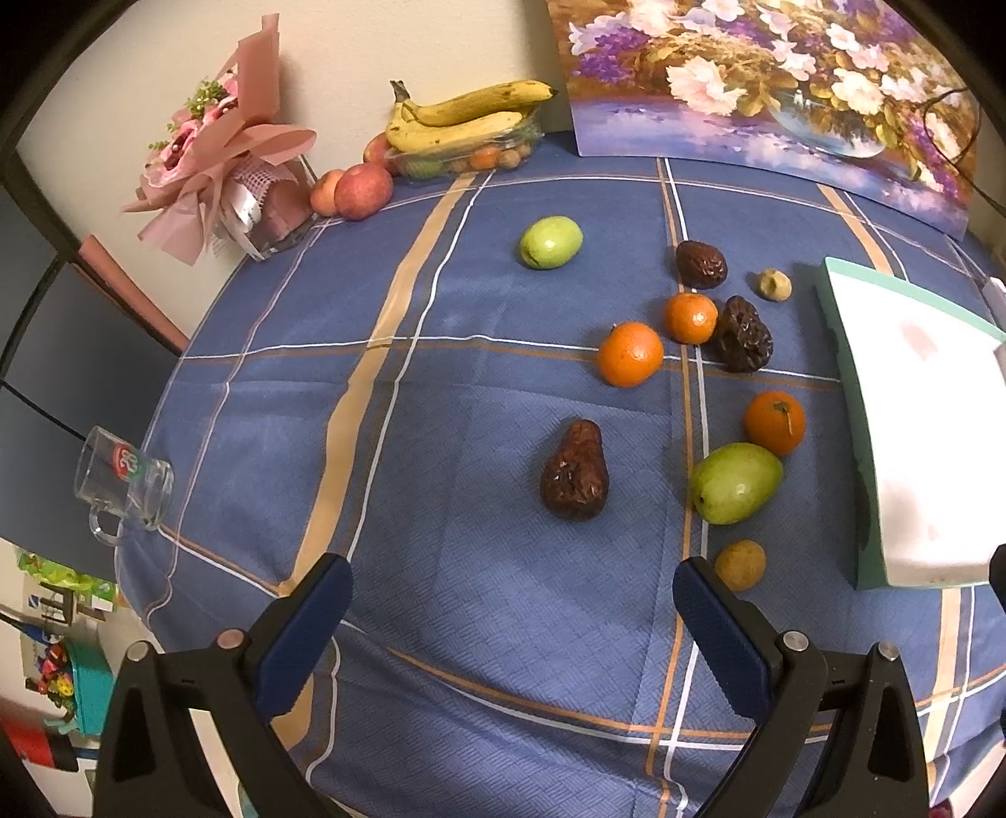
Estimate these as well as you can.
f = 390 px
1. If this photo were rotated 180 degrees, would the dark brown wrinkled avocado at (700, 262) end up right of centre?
no
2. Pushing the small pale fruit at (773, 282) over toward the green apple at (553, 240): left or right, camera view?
left
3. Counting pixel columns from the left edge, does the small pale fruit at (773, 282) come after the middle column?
yes
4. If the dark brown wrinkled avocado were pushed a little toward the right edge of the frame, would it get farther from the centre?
yes
